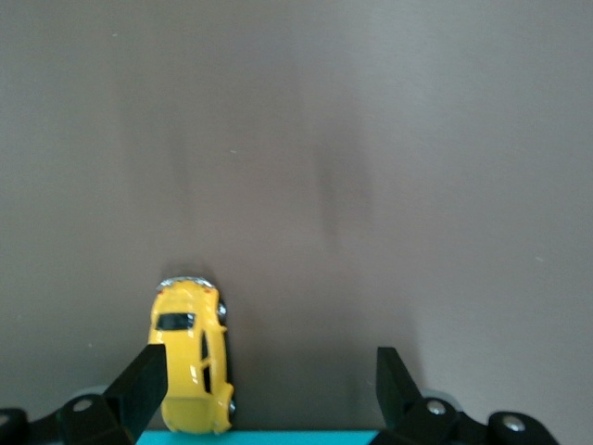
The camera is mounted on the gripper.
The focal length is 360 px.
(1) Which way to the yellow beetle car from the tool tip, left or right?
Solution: The yellow beetle car is positioned to the gripper's left.
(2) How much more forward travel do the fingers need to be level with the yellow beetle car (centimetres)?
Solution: In the gripper's forward direction, the gap from the tips to the yellow beetle car measures 6.3 cm.
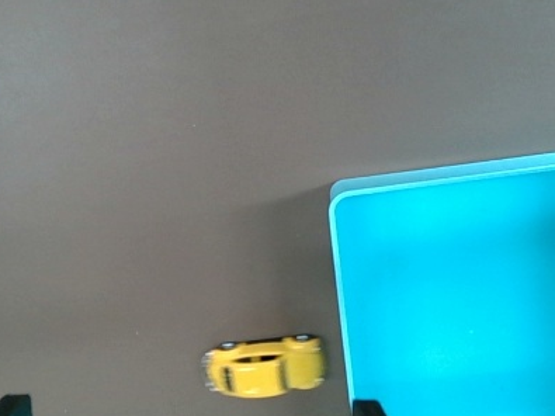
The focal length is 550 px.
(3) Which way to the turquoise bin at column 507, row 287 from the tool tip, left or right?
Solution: The turquoise bin is positioned to the gripper's right.
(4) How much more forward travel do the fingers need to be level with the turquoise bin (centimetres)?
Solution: In the gripper's forward direction, the gap from the tips to the turquoise bin measures 31.5 cm.
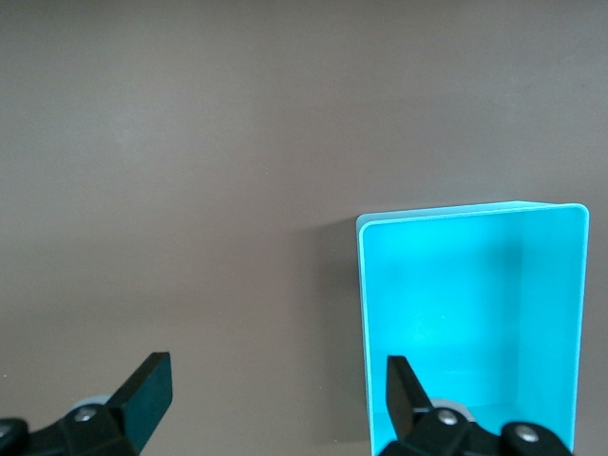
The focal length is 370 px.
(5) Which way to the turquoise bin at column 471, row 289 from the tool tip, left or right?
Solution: The turquoise bin is positioned to the gripper's right.
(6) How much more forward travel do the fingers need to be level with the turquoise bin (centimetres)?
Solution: In the gripper's forward direction, the gap from the tips to the turquoise bin measures 33.4 cm.
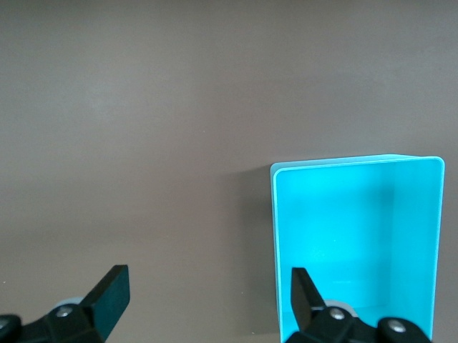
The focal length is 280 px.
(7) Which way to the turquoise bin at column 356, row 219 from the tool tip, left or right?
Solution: The turquoise bin is positioned to the gripper's right.
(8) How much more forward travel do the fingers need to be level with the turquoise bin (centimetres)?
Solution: In the gripper's forward direction, the gap from the tips to the turquoise bin measures 33.7 cm.
